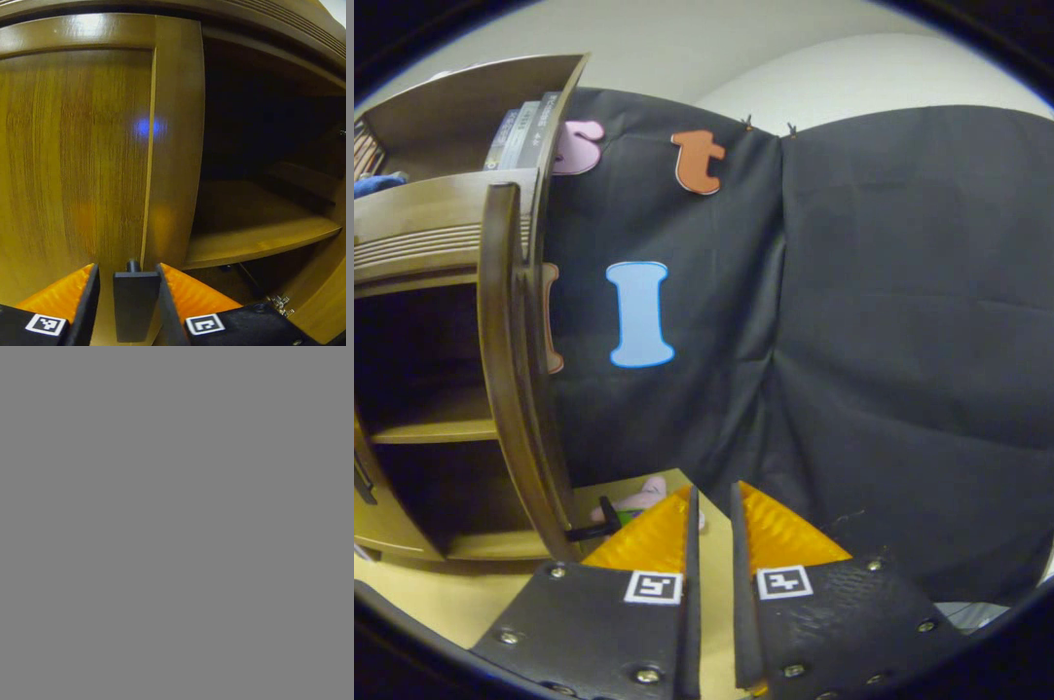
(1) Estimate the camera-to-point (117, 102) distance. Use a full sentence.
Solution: Looking through the camera, point (117, 102) is about 111 mm away.
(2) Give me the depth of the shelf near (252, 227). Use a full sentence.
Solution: The camera is separated from the shelf near (252, 227) by 243 mm.
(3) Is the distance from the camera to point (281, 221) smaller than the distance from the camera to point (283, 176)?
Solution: yes
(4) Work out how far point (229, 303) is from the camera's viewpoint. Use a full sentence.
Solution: Point (229, 303) is at a depth of 84 mm.
